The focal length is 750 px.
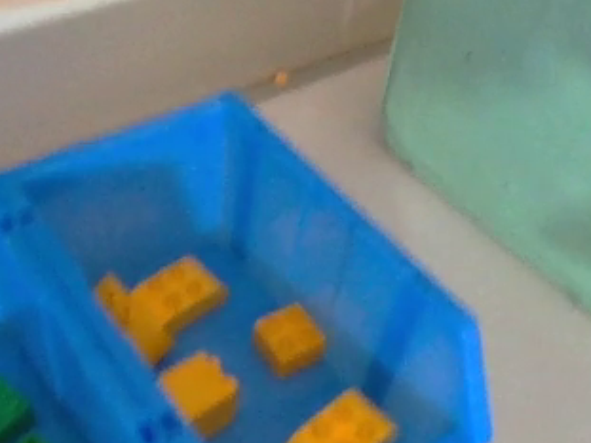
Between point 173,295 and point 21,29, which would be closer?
point 173,295

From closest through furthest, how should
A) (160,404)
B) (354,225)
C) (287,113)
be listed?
(160,404) → (354,225) → (287,113)

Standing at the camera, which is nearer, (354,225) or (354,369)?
(354,225)

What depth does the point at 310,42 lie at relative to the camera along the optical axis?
0.688 meters

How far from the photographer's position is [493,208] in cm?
53.6

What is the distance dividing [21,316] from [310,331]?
165 mm

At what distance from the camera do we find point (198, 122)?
43.5cm

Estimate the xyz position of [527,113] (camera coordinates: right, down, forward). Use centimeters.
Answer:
(14.5, -6.7, 48.5)

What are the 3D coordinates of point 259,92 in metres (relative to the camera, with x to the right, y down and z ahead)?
(-0.032, -0.111, 0.662)

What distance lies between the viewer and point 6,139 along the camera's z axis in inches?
21.12

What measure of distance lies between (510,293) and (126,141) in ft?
0.908

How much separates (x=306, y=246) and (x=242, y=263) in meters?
0.081

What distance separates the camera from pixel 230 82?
2.146 ft

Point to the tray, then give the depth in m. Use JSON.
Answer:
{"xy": [403, 316], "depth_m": 0.376}

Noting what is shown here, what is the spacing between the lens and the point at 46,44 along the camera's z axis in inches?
20.25

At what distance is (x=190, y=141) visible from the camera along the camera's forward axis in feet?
1.445

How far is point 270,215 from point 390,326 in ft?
0.345

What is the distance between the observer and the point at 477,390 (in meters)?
0.357
